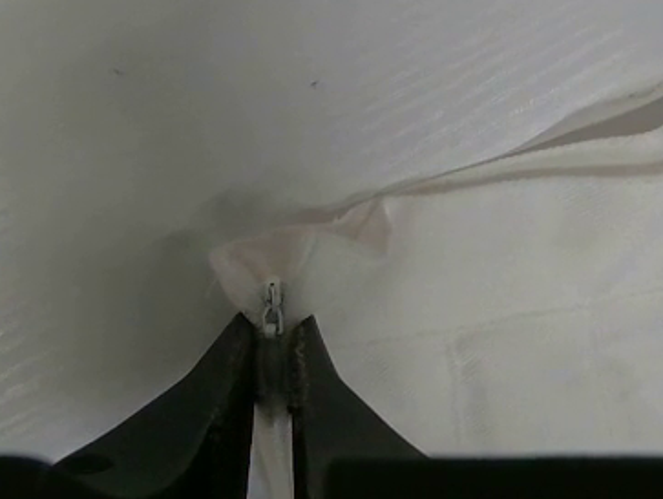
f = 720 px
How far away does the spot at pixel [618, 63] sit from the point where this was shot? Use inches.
6.2
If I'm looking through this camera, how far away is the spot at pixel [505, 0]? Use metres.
0.145
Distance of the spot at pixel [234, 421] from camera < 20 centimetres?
Yes.
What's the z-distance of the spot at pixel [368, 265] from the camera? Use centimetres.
14.9
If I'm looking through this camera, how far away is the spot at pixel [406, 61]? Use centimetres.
14.1
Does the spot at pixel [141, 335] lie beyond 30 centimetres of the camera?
No.
